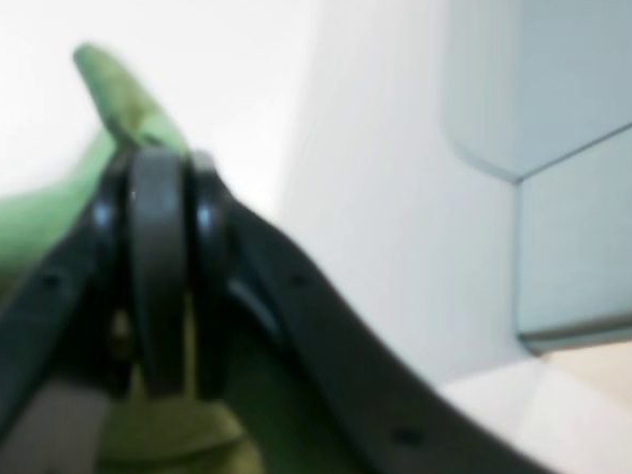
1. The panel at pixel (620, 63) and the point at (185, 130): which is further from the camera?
Out of the panel at pixel (620, 63) and the point at (185, 130), the one further from the camera is the panel at pixel (620, 63).
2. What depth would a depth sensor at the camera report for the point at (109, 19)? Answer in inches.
As far as I can tell, the point at (109, 19) is 11.4 inches from the camera.
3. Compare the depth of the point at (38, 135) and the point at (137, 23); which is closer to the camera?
Out of the point at (38, 135) and the point at (137, 23), closest to the camera is the point at (38, 135).
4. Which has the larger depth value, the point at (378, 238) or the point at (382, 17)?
When the point at (378, 238) and the point at (382, 17) are compared by camera distance, the farther is the point at (382, 17).
